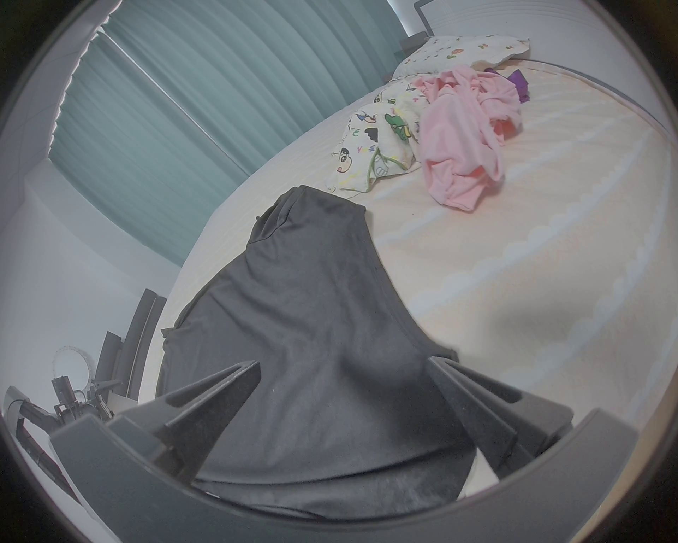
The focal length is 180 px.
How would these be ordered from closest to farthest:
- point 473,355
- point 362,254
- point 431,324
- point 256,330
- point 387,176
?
1. point 473,355
2. point 431,324
3. point 362,254
4. point 256,330
5. point 387,176

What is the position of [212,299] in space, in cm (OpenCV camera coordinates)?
(-26.5, 5.8, 33.4)

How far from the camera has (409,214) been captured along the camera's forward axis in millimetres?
182

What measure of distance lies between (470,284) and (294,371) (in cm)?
16.3

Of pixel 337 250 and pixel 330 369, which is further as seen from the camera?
pixel 337 250

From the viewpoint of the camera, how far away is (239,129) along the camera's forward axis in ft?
3.559

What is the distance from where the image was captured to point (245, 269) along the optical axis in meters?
0.307

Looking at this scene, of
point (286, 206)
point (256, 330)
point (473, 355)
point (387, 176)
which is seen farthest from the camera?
point (286, 206)

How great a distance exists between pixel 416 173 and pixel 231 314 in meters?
0.338

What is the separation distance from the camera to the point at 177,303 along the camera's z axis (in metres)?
0.530

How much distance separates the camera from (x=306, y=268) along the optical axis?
0.216 m

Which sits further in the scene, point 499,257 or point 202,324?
point 202,324

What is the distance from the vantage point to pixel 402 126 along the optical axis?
0.190 metres

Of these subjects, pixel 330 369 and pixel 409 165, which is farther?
pixel 409 165

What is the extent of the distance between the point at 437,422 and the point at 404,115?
12.37 inches

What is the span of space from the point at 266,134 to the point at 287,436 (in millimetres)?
1685

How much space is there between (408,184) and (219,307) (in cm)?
36.5

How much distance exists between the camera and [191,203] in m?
1.456

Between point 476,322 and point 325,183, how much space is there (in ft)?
1.067

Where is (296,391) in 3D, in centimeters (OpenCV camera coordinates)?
(-3.7, 10.4, 14.0)

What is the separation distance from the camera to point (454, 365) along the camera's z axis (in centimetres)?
7.5

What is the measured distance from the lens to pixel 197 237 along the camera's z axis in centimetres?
177.3

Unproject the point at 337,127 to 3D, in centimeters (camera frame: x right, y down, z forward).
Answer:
(-0.3, -54.2, 57.6)
